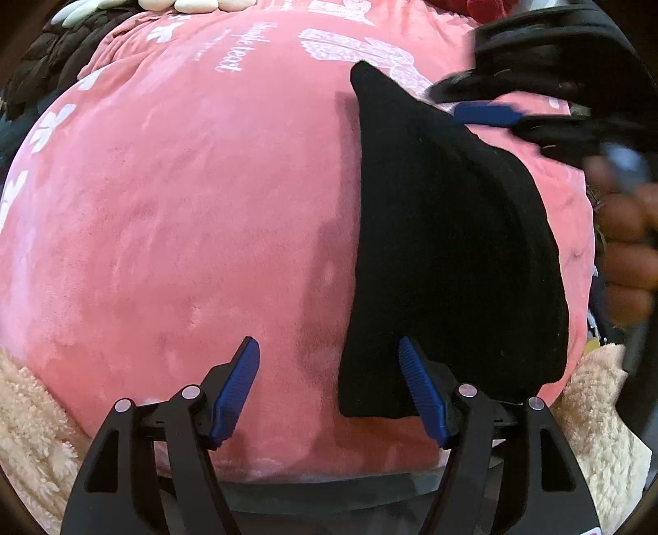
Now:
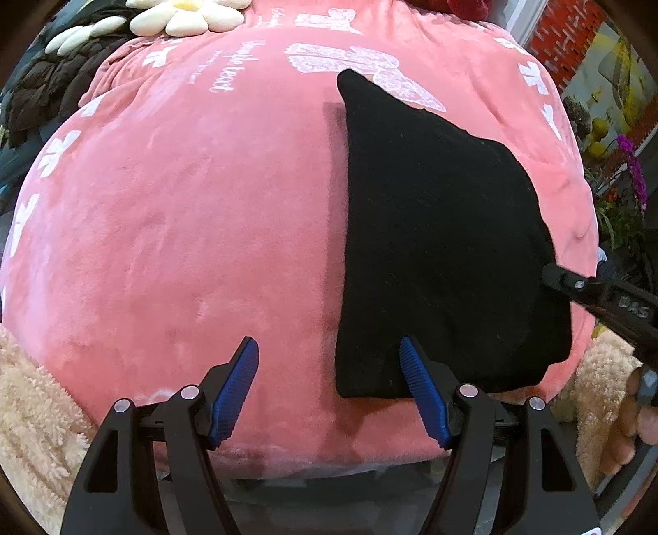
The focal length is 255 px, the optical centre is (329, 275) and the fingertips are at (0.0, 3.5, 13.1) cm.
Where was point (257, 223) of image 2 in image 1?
[260, 223]
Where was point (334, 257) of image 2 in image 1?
[342, 266]
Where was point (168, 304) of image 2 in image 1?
[159, 307]
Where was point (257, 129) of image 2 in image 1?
[264, 117]
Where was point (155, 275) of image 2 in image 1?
[144, 273]
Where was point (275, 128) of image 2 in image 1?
[283, 118]
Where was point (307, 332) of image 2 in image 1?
[311, 346]
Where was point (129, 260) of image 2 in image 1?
[116, 254]
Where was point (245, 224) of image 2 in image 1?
[247, 223]
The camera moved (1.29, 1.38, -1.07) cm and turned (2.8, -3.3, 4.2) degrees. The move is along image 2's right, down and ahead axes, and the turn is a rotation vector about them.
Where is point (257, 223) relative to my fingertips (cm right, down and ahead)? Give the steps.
Match in image 1: (260, 223)
Lens distortion: small
Without the rotation = (260, 223) rotated by (-2.8, 3.3, -4.2) degrees = (273, 241)
Shift in y = 241 - 223 = 18 px
Pixels from centre = 241 - 275 = -34 px
Depth = (focal length * move down - pixels from centre * move ahead) / shift = (255 * 1.38 - (-34) * (-1.07)) / 18 = (351.9 - 36.38) / 18 = 315.52 / 18 = 17.5 cm
Right of the camera ~ -5.2 cm
Down from the camera ~ -3.7 cm
From the fingertips = (right, down, depth) - fingertips = (-5.2, -3.7, 17.5) - (0.0, 3.5, 13.1) = (-5.2, -7.2, 4.4) cm
Would closing now pinch that exact spot? no
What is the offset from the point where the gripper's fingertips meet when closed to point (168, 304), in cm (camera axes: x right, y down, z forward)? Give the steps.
Match in image 1: (159, 307)
Lens distortion: too large to triangulate
Depth ~ 14.0 cm
Right of the camera ~ -10.4 cm
Down from the camera ~ 1.9 cm
From the fingertips = (right, down, depth) - fingertips = (-10.4, 1.9, 14.0) - (0.0, 3.5, 13.1) = (-10.4, -1.6, 0.9) cm
Would closing now pinch that exact spot? no
